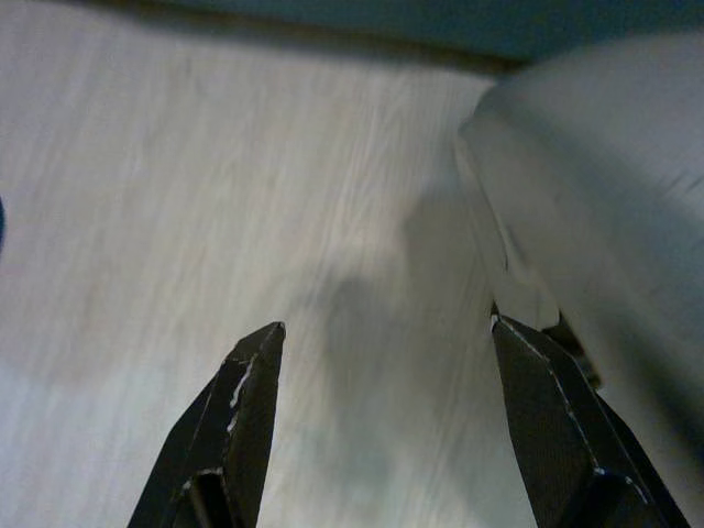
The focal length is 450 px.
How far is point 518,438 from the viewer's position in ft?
0.306

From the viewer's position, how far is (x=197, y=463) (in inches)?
2.64

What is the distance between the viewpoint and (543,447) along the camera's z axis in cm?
8.2

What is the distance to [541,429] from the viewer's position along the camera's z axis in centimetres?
8.4

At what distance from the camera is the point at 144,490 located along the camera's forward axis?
0.065 m

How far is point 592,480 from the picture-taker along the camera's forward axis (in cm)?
6.7

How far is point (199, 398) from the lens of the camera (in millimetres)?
78

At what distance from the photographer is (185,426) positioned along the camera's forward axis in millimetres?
74
